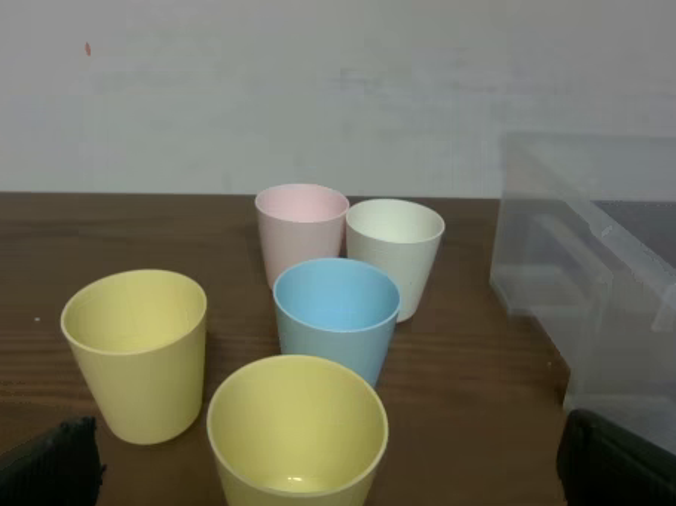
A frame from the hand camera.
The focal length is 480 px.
(1) To fix the centring error on the yellow cup at column 132, row 316, should the camera be rotated left or right?
Solution: Left.
(2) In the camera image, the yellow cup at column 132, row 316 is absent from which side of the blue cup at column 335, row 294: right or left?
Solution: Right.
